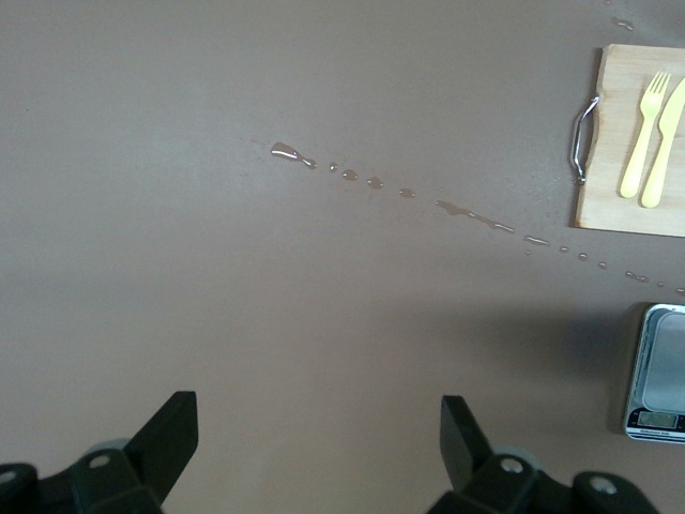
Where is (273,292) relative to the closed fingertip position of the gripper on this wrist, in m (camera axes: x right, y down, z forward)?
(-0.095, -0.016, 0.443)

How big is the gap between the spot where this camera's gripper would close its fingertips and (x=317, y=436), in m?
0.515

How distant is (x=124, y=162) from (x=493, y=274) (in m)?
0.551

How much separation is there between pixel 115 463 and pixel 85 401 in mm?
659

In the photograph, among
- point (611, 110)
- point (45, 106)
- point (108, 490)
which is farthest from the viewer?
point (45, 106)

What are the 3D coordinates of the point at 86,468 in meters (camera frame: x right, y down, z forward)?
(-0.064, 0.051, 0.101)

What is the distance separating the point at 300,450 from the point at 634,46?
0.732 metres

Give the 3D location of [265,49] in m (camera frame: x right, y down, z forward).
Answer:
(-0.108, -0.288, 0.560)

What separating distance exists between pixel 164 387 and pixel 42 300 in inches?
8.80

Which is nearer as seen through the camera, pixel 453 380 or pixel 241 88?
pixel 241 88

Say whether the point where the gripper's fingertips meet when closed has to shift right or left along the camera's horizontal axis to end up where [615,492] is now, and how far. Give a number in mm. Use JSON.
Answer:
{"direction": "right", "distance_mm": 72}

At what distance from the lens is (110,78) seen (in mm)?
572

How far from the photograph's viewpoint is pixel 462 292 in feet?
1.963

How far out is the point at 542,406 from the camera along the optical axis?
2.026ft

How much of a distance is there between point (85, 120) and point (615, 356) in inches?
32.93

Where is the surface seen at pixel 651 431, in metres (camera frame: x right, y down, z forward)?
(0.441, 0.244, 0.594)

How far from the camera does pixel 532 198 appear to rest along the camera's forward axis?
577mm

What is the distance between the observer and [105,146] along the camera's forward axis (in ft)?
1.918

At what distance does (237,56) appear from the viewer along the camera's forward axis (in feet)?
1.846

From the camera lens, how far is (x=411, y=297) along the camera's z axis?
601 millimetres

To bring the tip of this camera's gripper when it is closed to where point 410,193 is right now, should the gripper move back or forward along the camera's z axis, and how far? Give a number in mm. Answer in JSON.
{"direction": "forward", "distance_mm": 417}

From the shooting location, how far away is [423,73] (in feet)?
1.833

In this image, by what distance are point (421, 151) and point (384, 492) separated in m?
0.519

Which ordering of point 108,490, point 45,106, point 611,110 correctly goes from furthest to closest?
point 45,106 → point 611,110 → point 108,490

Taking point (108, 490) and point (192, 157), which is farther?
point (192, 157)

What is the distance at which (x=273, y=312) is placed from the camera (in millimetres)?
611
